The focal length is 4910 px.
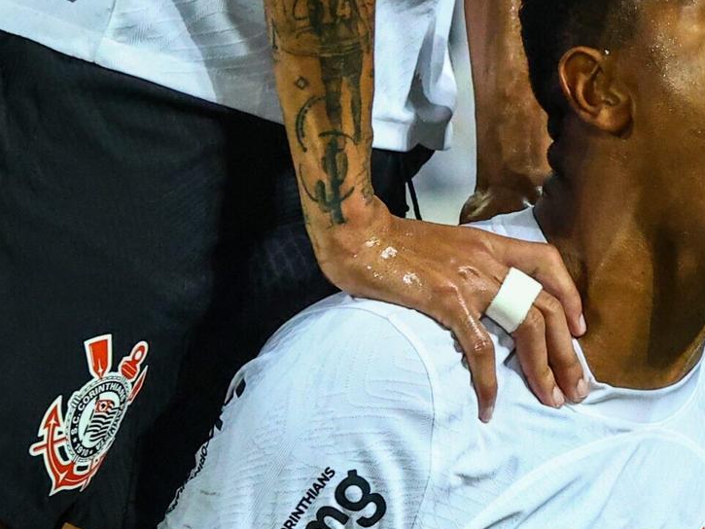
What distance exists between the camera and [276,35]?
16.7ft

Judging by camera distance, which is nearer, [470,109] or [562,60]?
[562,60]

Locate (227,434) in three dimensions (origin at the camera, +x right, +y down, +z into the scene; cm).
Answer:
(-13, 17, 495)

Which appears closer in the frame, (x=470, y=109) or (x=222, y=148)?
(x=222, y=148)

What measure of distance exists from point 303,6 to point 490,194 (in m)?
0.92

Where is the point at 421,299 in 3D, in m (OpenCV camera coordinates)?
(0.07, 0.03, 4.92)

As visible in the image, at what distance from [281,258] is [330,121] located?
478 millimetres

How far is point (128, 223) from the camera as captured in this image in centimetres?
526

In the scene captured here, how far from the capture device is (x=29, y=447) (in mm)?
5170

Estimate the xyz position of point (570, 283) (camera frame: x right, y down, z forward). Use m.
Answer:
(0.22, 0.02, 5.06)

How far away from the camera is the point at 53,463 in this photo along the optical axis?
523cm

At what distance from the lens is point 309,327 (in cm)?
498

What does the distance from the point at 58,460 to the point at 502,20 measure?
108 centimetres

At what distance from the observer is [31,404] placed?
5.17 metres

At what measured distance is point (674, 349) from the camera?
5.19 m

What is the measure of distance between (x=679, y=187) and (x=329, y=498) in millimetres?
528

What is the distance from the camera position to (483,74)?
6036 mm

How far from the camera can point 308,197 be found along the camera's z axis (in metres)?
5.06

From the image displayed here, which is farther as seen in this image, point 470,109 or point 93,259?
point 470,109

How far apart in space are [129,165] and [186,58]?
0.14 meters

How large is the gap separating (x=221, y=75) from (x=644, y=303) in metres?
0.57
